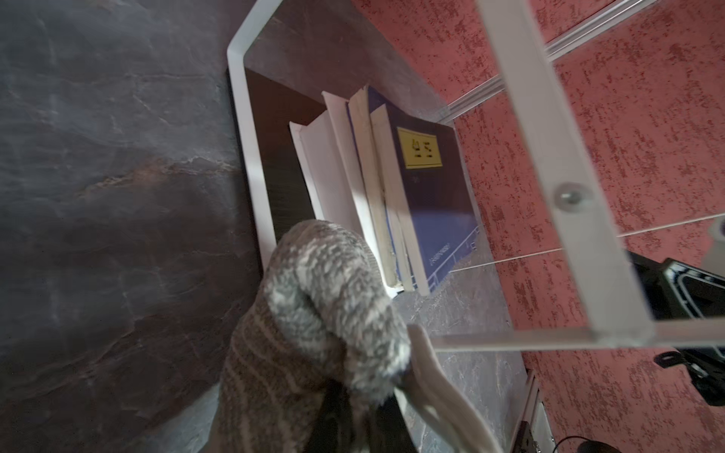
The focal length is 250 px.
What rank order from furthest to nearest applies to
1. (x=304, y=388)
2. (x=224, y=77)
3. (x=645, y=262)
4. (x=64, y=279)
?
(x=645, y=262) > (x=224, y=77) > (x=64, y=279) > (x=304, y=388)

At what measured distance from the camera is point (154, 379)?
12.0 cm

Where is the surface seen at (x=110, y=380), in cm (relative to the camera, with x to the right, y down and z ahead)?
(-10.8, 6.3, 11.0)

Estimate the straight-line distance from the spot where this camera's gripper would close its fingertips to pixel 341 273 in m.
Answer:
0.046

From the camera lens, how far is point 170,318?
131 millimetres

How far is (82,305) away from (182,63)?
15.0cm

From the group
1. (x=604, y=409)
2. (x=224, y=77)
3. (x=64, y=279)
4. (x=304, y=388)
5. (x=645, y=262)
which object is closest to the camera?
(x=304, y=388)

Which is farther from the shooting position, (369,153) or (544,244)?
(544,244)

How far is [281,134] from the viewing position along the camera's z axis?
0.214 m

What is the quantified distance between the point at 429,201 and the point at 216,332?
0.578 ft

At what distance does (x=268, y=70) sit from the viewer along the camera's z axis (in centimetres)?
23.4

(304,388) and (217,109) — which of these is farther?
(217,109)

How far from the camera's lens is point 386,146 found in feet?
0.618

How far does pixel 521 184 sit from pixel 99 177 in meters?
0.816

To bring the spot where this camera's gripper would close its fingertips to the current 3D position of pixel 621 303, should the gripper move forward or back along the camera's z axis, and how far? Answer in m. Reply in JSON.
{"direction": "back", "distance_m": 0.030}

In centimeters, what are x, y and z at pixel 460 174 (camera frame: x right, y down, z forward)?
(12.4, -5.7, 31.3)

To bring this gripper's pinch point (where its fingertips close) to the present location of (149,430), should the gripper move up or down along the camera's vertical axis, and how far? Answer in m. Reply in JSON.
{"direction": "down", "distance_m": 0.036}

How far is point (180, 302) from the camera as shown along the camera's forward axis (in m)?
0.136

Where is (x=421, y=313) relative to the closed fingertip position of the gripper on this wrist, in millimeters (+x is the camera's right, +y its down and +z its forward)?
(79, 55, 228)

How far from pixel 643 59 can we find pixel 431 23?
1.581ft

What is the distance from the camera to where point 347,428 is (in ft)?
0.212

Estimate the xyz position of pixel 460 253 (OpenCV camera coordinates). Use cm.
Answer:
(10.1, 2.7, 25.4)

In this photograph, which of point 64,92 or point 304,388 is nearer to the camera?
point 304,388

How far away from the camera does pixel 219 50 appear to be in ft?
0.653

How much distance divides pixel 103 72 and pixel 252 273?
131 mm

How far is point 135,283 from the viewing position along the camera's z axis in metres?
0.125

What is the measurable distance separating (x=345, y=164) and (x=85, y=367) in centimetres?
16.9
